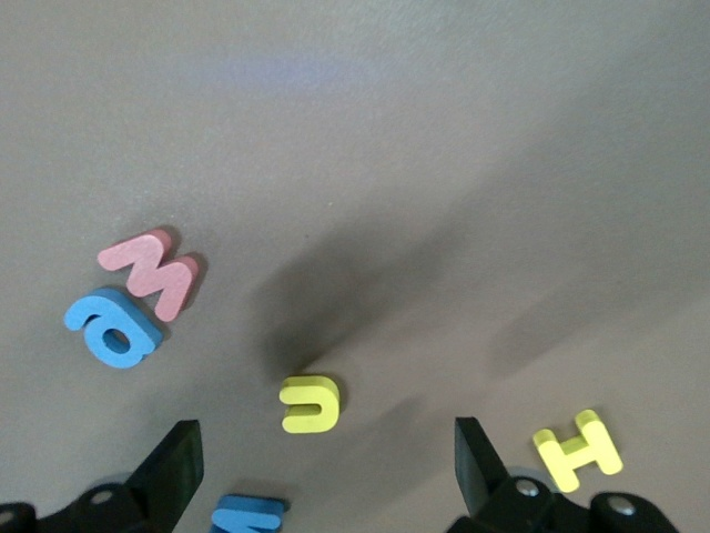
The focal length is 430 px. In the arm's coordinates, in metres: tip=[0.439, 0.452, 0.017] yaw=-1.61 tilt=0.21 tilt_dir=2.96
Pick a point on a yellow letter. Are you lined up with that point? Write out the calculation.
Yellow letter: at (308, 403)
Going straight down, the gripper lands at: (332, 402)
Gap right in the picture ≈ -0.011 m
Gap up in the picture ≈ -0.005 m
Picture right, in the arm's axes = (cos(yaw), sin(yaw)) = (cos(-1.61), sin(-1.61)) = (-0.039, -0.999)
Picture up, in the arm's axes = (-sin(yaw), cos(yaw)) = (0.999, -0.039)
Move = gap right * picture right + gap up * picture up = -0.011 * (-0.039, -0.999) + (-0.005) * (0.999, -0.039) = (-0.005, 0.011) m
New position = tip + move = (0.439, 0.452) + (-0.005, 0.011) = (0.434, 0.463) m
Distance to move = sqrt((-0.005)^2 + 0.011^2) = 0.012 m
Lined up (within 0.02 m)? 0.012 < 0.02, so yes
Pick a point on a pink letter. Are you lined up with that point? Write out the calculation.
Pink letter: at (150, 272)
Going straight down, the gripper lands at: (332, 402)
Gap right in the picture ≈ -0.066 m
Gap up in the picture ≈ 0.057 m
Picture right, in the arm's axes = (cos(yaw), sin(yaw)) = (cos(-1.61), sin(-1.61)) = (-0.039, -0.999)
Picture up, in the arm's axes = (-sin(yaw), cos(yaw)) = (0.999, -0.039)
Move = gap right * picture right + gap up * picture up = -0.066 * (-0.039, -0.999) + 0.057 * (0.999, -0.039) = (0.060, 0.064) m
New position = tip + move = (0.439, 0.452) + (0.060, 0.064) = (0.499, 0.516) m
Distance to move = sqrt(0.060^2 + 0.064^2) = 0.088 m
Lined up (within 0.02 m)? 0.088 >= 0.02, so no
